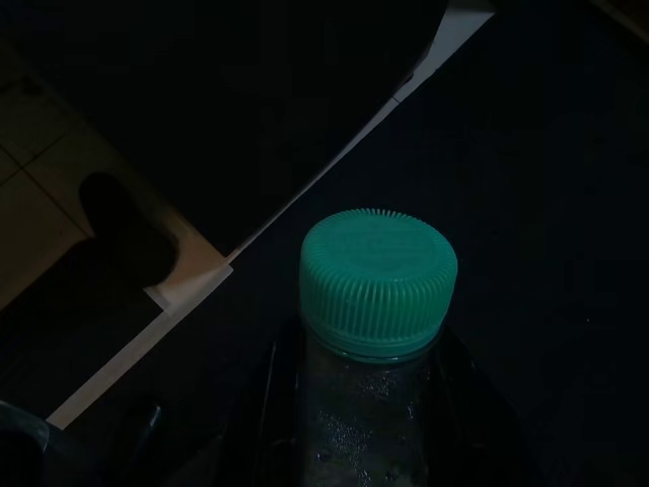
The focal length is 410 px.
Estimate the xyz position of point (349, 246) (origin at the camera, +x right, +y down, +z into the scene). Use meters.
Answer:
(0.004, 0.001, 0.072)

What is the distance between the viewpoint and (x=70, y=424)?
24.41 inches

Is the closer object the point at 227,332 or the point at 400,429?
the point at 400,429

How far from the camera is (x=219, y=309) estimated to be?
0.666 metres

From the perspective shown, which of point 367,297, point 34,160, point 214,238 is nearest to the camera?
point 367,297

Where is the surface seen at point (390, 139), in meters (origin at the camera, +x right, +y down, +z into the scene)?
(0.123, -0.181, 0.754)

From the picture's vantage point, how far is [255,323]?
66.3 centimetres

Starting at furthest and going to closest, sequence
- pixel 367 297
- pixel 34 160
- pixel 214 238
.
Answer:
pixel 34 160, pixel 214 238, pixel 367 297

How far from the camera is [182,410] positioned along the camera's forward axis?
0.629m

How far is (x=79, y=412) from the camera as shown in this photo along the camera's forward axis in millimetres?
624

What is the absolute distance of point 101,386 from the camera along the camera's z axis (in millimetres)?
634

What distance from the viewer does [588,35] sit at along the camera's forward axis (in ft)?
2.766

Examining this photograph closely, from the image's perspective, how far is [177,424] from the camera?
0.623m

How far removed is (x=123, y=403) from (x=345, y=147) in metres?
0.555

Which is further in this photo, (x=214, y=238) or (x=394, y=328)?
(x=214, y=238)

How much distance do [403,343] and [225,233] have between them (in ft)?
1.723

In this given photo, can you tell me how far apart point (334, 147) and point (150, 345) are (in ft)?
1.429

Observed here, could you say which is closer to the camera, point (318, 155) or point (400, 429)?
point (400, 429)

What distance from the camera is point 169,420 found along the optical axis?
0.625 metres

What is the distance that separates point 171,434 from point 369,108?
610 millimetres

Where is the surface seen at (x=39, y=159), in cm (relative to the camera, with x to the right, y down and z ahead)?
(-50.4, -13.8, 72.6)

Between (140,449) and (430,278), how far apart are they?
69.3 centimetres
